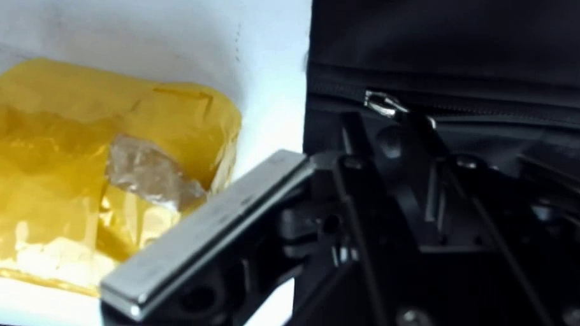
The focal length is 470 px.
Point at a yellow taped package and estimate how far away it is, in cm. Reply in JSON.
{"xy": [26, 212], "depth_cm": 13.4}
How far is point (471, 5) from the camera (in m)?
0.168
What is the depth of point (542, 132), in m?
0.181
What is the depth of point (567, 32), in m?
0.169
